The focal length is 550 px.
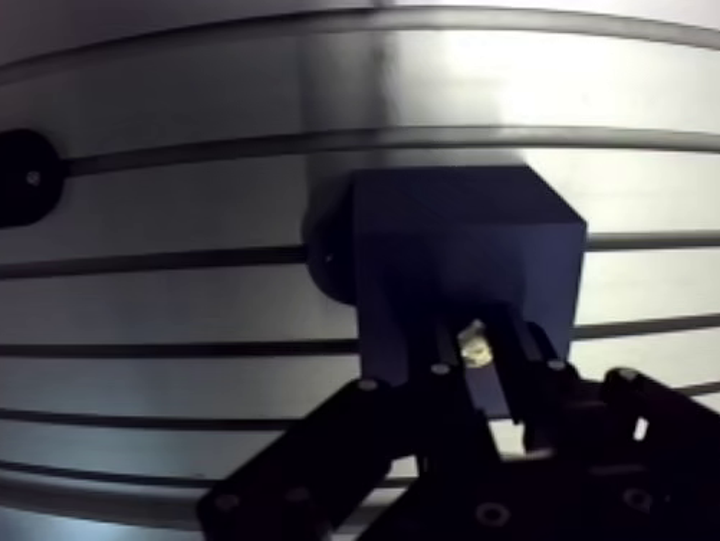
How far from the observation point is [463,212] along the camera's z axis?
0.177 metres

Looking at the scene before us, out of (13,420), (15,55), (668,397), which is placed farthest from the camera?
(13,420)

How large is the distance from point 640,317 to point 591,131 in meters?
0.102

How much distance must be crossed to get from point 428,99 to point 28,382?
0.272m

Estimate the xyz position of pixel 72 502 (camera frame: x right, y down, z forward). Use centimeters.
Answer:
(-20.1, 16.1, 32.2)

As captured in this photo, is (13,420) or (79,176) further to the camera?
(13,420)

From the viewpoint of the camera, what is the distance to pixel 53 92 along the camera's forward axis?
0.690 ft

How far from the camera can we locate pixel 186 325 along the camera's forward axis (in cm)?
26.2

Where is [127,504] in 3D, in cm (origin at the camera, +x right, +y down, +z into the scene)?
(-15.7, 15.6, 32.2)

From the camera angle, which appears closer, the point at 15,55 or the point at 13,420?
the point at 15,55

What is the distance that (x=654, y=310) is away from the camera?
257 millimetres

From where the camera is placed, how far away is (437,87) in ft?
0.693

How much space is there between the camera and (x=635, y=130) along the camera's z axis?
0.222 m

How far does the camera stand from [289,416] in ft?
0.941

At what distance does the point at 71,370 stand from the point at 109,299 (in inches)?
2.33

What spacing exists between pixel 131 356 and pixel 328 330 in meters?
0.108

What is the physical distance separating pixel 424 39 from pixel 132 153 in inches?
5.35

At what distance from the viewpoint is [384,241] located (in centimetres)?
16.9

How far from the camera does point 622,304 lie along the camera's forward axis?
0.255 metres

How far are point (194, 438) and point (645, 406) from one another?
0.821ft

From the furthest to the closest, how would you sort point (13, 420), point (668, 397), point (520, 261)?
point (13, 420) > point (520, 261) > point (668, 397)

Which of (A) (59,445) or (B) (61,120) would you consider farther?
(A) (59,445)

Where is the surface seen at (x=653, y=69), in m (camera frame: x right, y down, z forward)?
(0.127, -0.088, 0.204)
